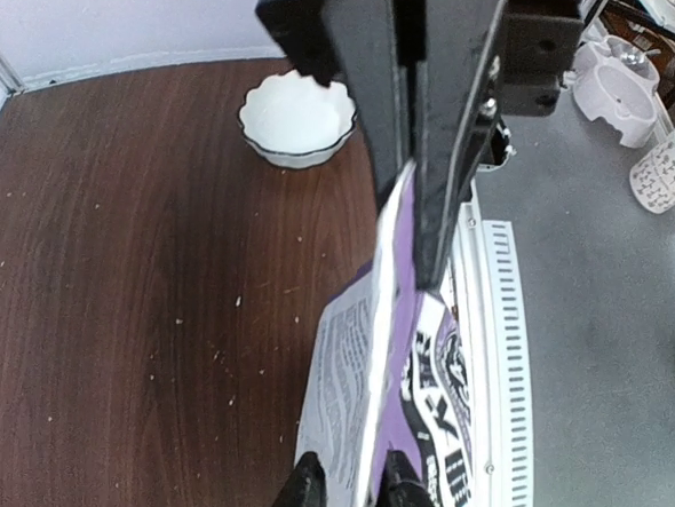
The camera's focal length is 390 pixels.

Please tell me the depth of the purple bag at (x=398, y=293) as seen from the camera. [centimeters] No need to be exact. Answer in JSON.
{"result_cm": 8}

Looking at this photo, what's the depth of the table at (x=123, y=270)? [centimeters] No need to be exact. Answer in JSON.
{"result_cm": 40}

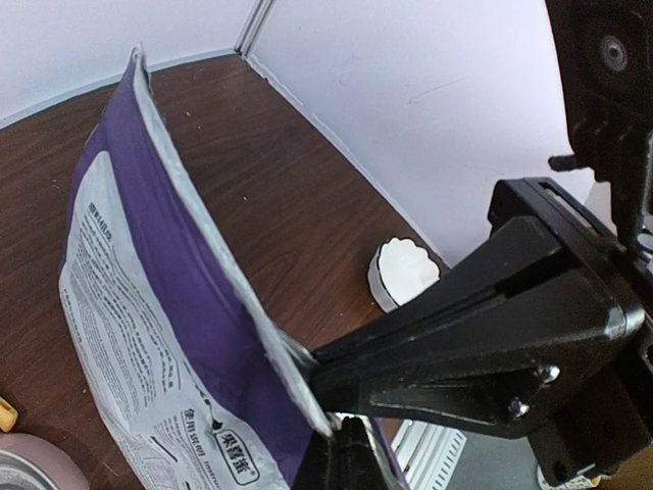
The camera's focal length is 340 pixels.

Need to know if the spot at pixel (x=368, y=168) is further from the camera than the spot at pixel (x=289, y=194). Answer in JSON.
{"result": true}

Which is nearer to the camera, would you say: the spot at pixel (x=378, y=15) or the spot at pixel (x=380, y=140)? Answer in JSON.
{"result": "spot at pixel (x=378, y=15)"}

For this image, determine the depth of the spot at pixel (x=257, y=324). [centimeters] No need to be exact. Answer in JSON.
{"result_cm": 8}

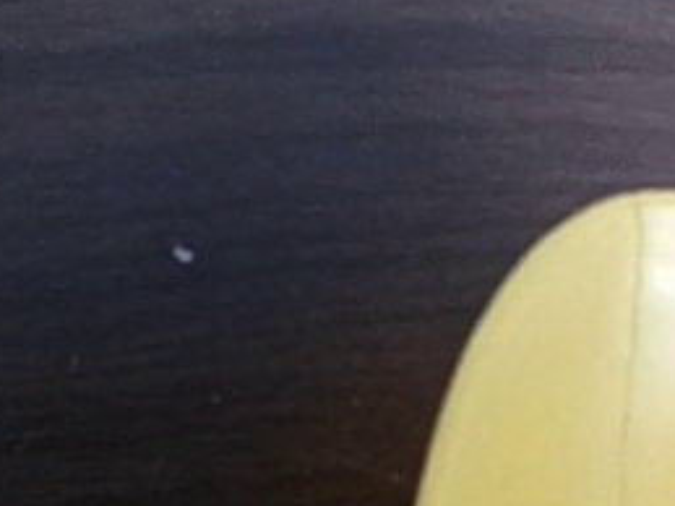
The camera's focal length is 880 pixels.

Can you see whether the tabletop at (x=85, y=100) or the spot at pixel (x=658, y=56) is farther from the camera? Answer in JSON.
{"result": "spot at pixel (x=658, y=56)"}

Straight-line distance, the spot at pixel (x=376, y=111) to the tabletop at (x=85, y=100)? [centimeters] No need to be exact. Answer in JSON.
{"result_cm": 4}

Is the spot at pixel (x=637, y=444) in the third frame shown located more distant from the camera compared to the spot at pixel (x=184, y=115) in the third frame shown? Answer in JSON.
{"result": false}

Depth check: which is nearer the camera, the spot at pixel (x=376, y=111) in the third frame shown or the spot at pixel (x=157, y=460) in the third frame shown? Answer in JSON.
{"result": "spot at pixel (x=157, y=460) in the third frame shown"}

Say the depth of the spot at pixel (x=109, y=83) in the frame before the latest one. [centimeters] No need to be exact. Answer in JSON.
{"result_cm": 44}

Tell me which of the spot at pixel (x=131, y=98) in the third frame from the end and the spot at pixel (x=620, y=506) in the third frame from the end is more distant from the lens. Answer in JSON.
{"result": "spot at pixel (x=131, y=98) in the third frame from the end"}

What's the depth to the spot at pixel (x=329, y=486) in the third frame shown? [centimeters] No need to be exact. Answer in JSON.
{"result_cm": 12}

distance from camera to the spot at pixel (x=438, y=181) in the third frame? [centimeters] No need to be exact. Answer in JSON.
{"result_cm": 13}

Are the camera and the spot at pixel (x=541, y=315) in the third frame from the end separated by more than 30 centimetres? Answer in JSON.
{"result": true}

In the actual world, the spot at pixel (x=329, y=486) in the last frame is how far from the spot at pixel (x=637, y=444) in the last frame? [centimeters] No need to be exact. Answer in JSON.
{"result_cm": 5}

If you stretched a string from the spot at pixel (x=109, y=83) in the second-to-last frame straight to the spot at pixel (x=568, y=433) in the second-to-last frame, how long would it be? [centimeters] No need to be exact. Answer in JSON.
{"result_cm": 67}

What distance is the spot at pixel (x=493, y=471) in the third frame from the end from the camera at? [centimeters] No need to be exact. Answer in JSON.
{"result_cm": 33}

